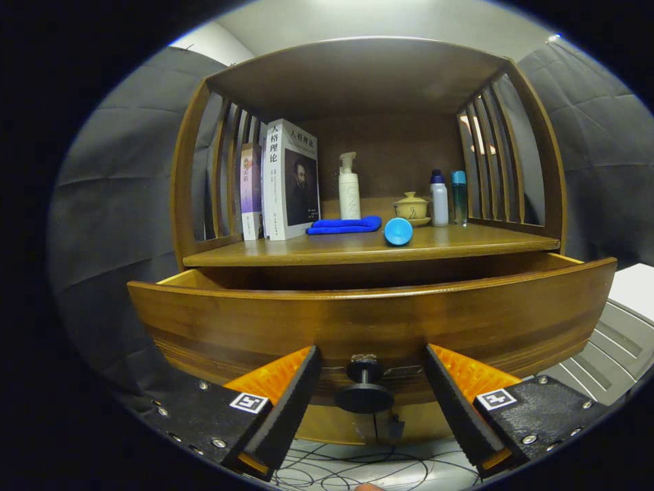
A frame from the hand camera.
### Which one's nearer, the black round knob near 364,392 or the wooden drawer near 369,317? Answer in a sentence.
Between the black round knob near 364,392 and the wooden drawer near 369,317, the lens is nearest to the black round knob.

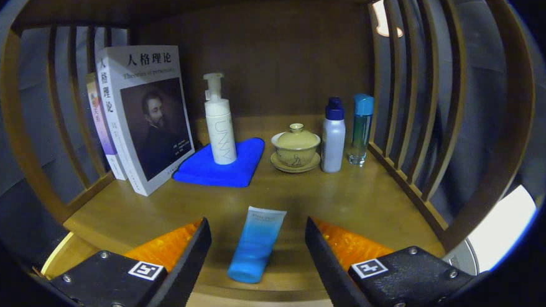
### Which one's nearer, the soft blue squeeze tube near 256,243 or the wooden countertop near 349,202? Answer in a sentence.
Between the soft blue squeeze tube near 256,243 and the wooden countertop near 349,202, the lens is nearest to the soft blue squeeze tube.

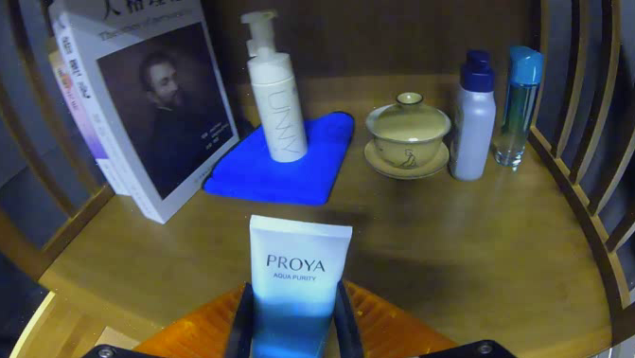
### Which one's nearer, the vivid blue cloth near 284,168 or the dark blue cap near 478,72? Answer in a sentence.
Between the vivid blue cloth near 284,168 and the dark blue cap near 478,72, the lens is nearest to the dark blue cap.

